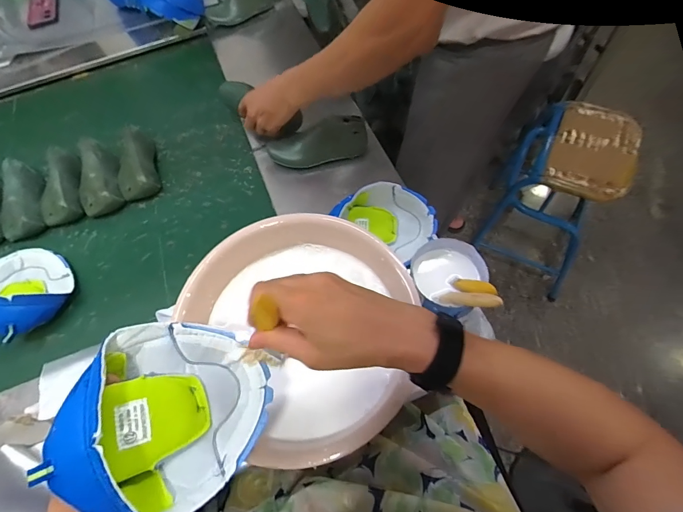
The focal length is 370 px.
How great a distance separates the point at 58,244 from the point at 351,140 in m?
0.616

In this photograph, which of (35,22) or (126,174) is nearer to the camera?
(126,174)

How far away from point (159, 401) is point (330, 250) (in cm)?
29.9

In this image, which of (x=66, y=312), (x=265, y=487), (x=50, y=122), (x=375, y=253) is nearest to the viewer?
(x=375, y=253)

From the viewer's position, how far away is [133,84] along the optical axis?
939 mm

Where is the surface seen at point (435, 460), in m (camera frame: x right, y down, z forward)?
(0.125, 0.273, 0.491)

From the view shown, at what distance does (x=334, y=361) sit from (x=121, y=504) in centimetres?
17.4

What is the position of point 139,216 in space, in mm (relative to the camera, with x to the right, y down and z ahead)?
(-412, -80, 752)

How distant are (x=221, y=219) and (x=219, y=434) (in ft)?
1.549

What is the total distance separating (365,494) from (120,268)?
0.572 m

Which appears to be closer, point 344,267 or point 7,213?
point 344,267

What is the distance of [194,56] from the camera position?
0.958 metres

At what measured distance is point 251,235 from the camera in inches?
20.28

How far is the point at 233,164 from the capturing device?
2.590ft

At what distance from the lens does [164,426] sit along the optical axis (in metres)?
0.311

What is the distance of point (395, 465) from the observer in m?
0.504

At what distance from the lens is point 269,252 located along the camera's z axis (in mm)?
549

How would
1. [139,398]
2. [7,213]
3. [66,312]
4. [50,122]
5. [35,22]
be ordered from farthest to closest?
[35,22] > [50,122] > [7,213] > [66,312] > [139,398]

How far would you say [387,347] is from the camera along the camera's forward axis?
0.277 metres

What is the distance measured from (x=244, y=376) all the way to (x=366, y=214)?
336mm

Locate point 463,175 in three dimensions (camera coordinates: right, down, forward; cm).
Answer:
(27.0, -17.9, 81.8)

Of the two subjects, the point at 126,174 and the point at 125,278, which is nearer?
the point at 125,278

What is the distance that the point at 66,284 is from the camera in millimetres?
666
